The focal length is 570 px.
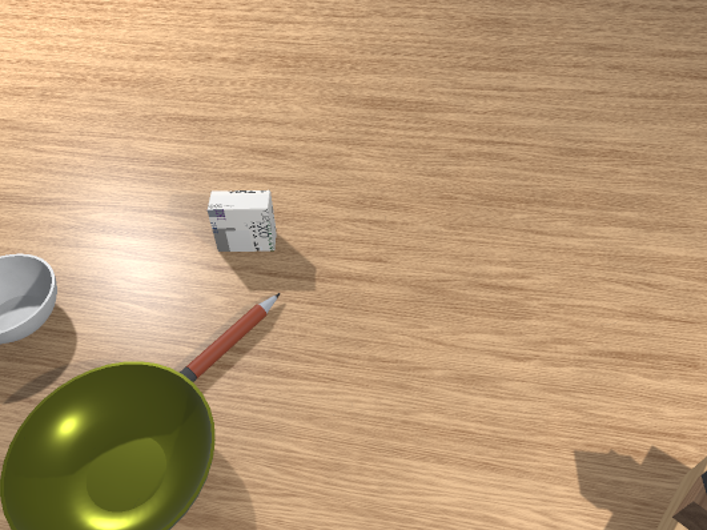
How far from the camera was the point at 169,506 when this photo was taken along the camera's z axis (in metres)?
0.460

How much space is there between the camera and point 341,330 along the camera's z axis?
0.598 meters

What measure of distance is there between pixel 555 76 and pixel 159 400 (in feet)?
2.549

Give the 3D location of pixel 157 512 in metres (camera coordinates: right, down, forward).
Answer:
(-0.167, 0.210, 0.460)

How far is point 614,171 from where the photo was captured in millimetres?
774

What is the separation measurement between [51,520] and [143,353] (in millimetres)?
181

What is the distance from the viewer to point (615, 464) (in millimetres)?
502

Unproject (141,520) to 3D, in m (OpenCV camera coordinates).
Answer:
(-0.180, 0.216, 0.457)

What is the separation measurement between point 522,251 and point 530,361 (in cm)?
15.4

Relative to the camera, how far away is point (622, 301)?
0.625 meters

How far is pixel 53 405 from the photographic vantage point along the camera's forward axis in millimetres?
492

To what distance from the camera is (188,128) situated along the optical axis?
2.790ft

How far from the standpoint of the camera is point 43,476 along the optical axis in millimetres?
469

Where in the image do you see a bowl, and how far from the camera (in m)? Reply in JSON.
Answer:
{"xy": [1, 300], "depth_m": 0.617}

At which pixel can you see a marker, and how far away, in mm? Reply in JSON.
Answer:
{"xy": [228, 340], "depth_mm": 571}
